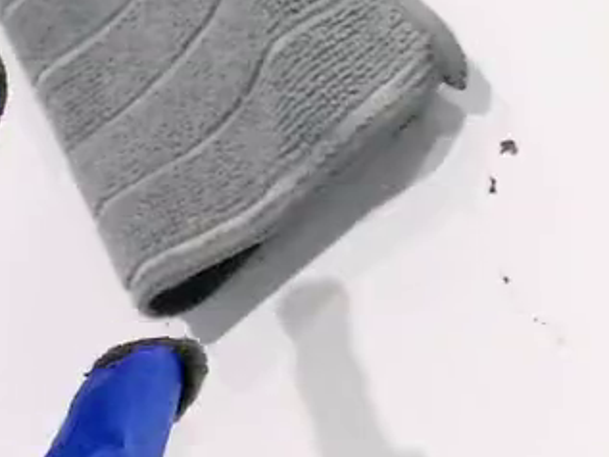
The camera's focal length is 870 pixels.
the point at (381, 287) depth from viewpoint (millimeters): 207
distance camera to the point at (369, 221) (millimeters): 210
distance the point at (300, 240) to the point at (383, 160) (millimeters): 29
the point at (300, 240) depth from viewpoint (millimeters): 220
depth at the point at (225, 434) (millimeters): 227
